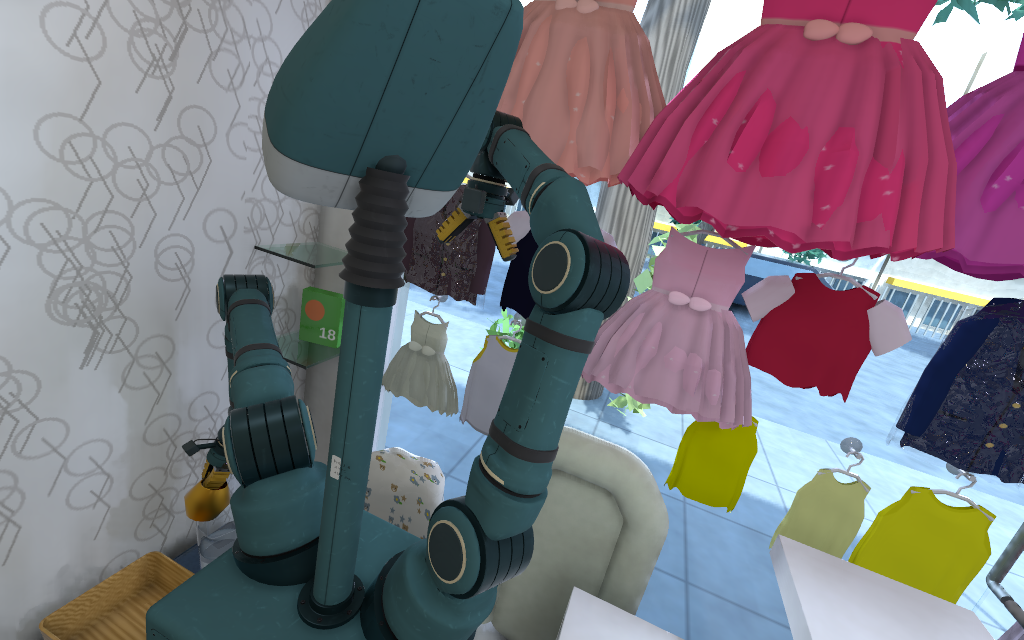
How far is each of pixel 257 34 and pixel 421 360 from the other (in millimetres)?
888

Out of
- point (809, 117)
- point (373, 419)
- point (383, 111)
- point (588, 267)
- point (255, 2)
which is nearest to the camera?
point (383, 111)

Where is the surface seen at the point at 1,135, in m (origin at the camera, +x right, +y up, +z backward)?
(-0.787, 0.285, -0.682)

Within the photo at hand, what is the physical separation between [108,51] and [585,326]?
95.6cm

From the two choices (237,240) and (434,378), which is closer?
(237,240)

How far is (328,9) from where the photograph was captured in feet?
1.131

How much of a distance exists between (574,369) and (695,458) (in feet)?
2.542

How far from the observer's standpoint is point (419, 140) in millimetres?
436

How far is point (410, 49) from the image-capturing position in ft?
1.167

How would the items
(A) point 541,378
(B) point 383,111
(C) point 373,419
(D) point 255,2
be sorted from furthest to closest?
(D) point 255,2 → (C) point 373,419 → (A) point 541,378 → (B) point 383,111

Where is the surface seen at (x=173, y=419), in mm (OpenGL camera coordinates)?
(-836, -246, -1091)

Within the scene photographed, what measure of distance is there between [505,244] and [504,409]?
316 millimetres

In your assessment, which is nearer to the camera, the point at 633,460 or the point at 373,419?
the point at 373,419

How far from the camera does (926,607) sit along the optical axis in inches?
25.39

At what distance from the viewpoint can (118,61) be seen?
30.93 inches

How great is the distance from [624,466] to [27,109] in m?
1.223

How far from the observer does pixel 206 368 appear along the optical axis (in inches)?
44.64

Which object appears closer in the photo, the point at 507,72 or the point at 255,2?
the point at 507,72

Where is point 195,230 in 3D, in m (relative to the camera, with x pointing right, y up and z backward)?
(-0.717, 0.203, -1.002)

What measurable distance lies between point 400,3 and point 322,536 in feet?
1.961

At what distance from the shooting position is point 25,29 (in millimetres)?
672

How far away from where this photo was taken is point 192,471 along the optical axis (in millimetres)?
1188

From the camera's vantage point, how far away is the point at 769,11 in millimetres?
700
